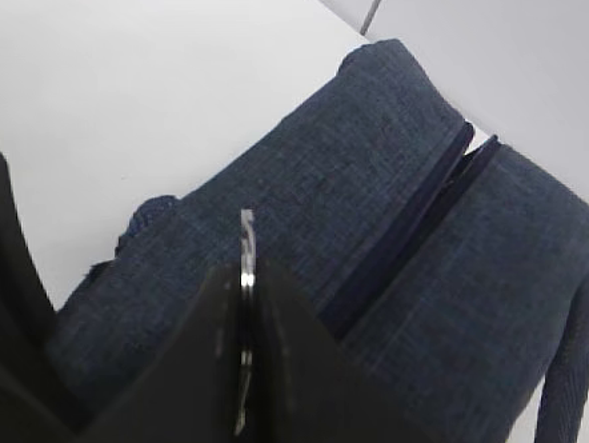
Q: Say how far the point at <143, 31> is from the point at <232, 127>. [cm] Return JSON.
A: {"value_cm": 11.5}
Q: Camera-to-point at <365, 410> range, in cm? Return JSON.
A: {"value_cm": 7.6}
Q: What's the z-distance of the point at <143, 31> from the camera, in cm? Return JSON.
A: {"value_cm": 49.9}
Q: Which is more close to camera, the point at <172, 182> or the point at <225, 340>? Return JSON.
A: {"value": "point at <225, 340>"}
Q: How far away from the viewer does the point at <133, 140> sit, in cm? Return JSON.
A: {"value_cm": 43.8}
